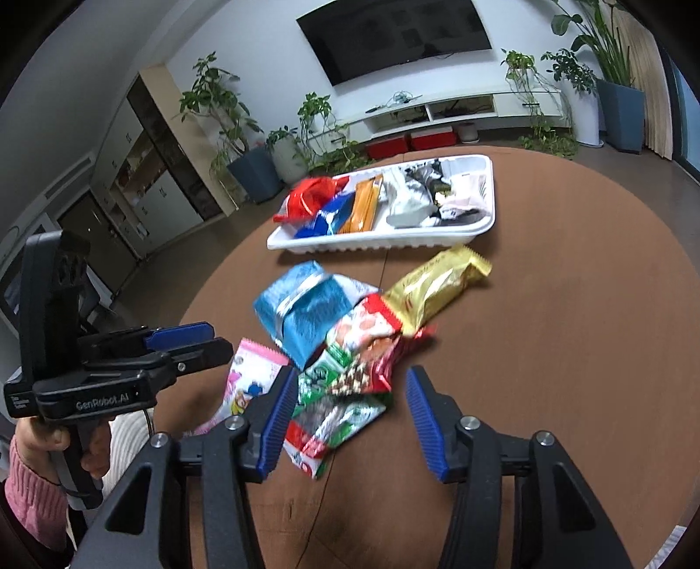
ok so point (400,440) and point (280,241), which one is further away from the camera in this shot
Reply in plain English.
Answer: point (280,241)
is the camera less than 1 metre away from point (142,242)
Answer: No
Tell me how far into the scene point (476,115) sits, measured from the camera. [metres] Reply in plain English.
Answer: Point (476,115) sits about 1.24 metres away.
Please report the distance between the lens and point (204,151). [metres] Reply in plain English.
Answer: 2.07 metres or so.
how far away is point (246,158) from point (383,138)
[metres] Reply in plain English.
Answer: I get 1.12 metres.
